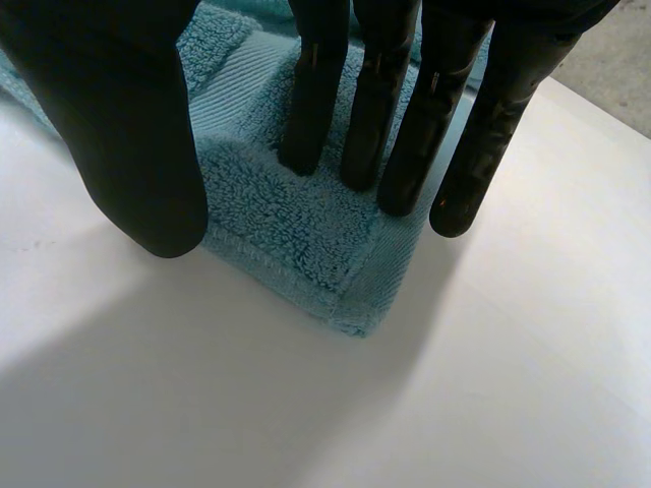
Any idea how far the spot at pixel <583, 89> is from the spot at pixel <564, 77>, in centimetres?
About 3.1 centimetres, straight-line.

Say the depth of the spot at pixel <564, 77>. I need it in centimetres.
55.1 centimetres from the camera.

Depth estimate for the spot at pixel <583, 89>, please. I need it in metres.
0.545 metres.

